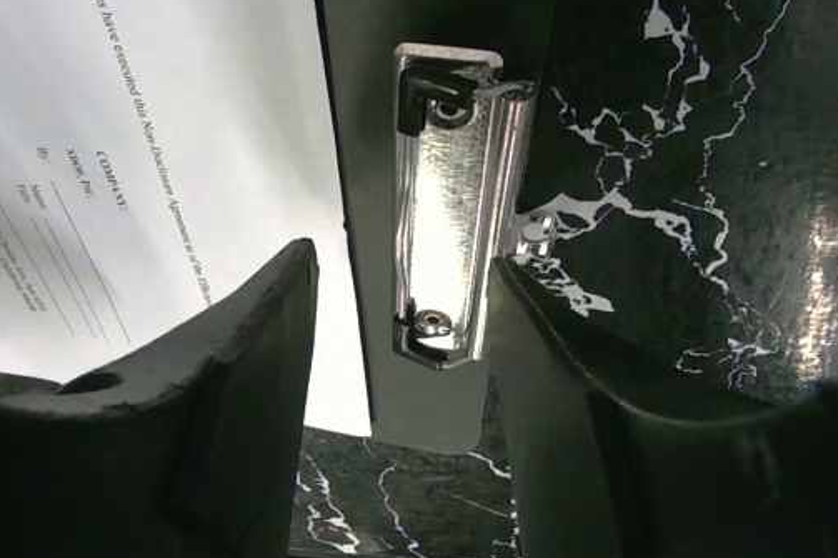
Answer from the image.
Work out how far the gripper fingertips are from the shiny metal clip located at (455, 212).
The shiny metal clip located at (455, 212) is 0.9 inches away.
